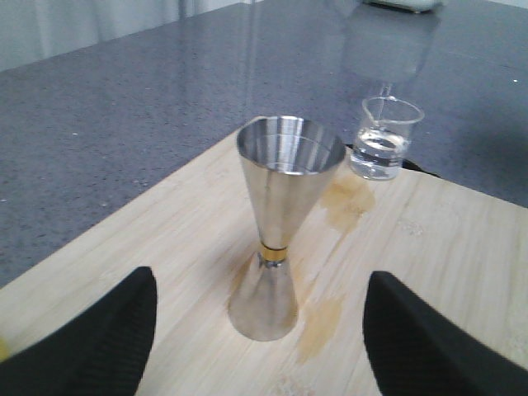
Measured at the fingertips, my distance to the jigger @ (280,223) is 67 millimetres.
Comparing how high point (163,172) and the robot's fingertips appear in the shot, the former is higher.
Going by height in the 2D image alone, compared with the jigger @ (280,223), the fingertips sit lower.
